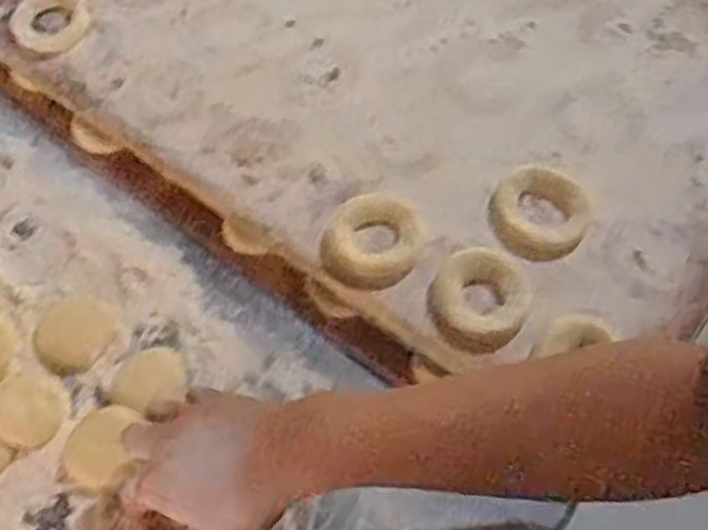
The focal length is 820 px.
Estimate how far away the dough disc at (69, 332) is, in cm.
58.3
